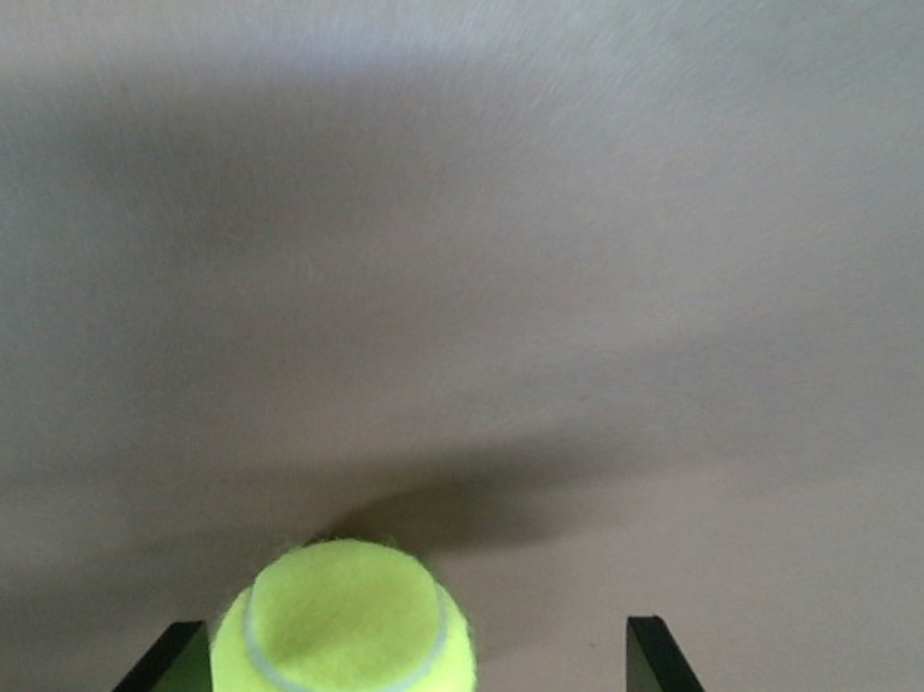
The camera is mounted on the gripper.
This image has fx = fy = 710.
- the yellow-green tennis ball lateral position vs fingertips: left 17 mm
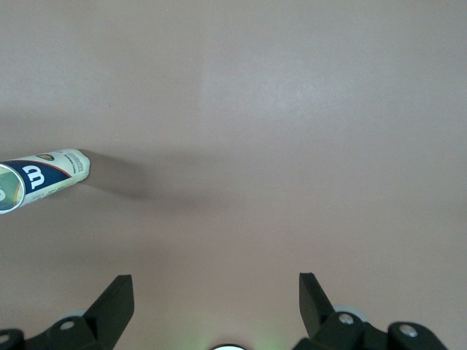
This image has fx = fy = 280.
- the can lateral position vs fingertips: left 299 mm
